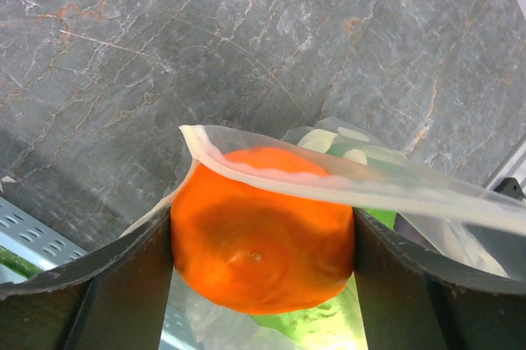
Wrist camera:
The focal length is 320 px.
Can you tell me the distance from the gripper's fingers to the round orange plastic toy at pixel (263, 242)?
32 millimeters.
